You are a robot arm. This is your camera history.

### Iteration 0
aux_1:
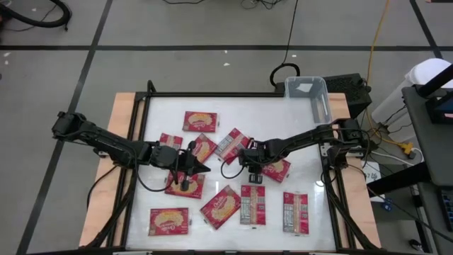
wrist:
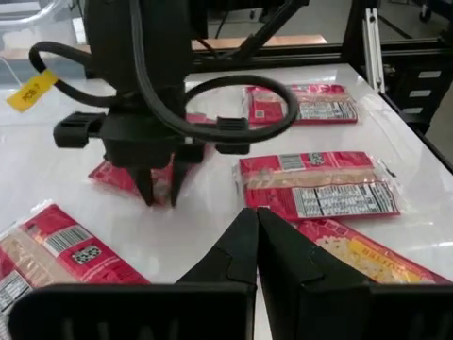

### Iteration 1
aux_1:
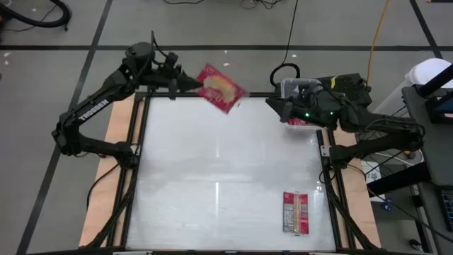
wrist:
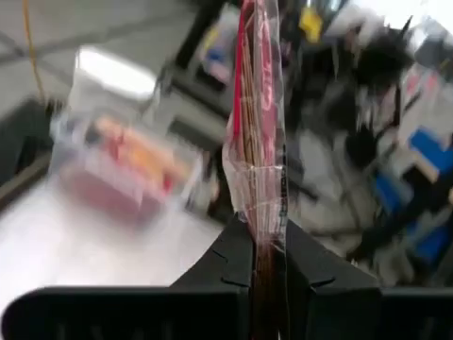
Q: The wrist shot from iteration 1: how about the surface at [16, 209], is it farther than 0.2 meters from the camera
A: yes
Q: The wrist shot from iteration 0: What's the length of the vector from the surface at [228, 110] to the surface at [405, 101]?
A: 0.441 meters
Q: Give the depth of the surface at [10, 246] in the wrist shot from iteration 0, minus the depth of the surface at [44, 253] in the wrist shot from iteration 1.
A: -0.197 meters
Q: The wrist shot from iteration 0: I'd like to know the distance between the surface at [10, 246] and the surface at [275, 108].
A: 0.365 meters
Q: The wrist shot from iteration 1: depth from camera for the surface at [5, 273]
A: 0.429 meters
